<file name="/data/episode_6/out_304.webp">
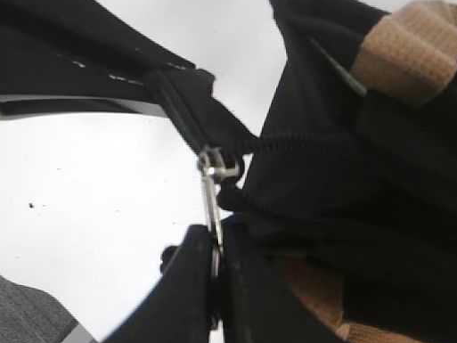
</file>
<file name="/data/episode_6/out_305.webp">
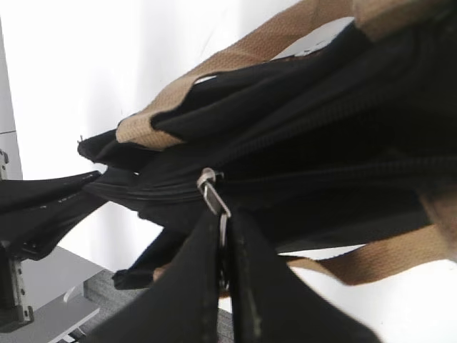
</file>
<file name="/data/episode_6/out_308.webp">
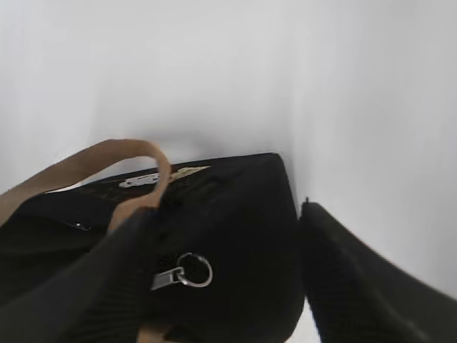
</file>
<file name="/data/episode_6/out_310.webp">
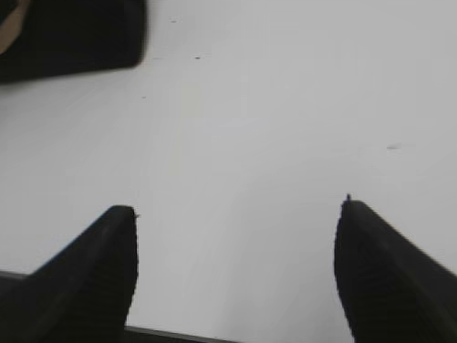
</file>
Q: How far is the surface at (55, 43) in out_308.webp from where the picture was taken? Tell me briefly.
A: Looks like 16.7 inches.
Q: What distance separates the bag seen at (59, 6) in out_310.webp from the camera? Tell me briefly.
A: Roughly 16.3 inches from the viewpoint.
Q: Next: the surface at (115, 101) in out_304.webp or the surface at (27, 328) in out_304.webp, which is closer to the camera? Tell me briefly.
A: I'd say the surface at (115, 101) in out_304.webp.
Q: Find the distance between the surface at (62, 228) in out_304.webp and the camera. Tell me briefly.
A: I'd say 15.0 inches.
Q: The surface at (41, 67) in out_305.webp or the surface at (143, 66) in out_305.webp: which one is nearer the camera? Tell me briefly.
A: Pretty sure it's the surface at (143, 66) in out_305.webp.
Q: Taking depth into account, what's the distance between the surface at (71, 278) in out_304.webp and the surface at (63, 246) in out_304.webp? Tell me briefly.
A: Roughly 1.1 inches in a straight line.
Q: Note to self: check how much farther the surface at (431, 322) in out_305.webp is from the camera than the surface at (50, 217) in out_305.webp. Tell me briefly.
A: About 4.1 inches.
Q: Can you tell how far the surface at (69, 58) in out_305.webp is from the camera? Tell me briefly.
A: Roughly 18.4 inches from the viewpoint.
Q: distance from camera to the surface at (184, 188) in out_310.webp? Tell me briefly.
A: 15.5 inches, roughly.
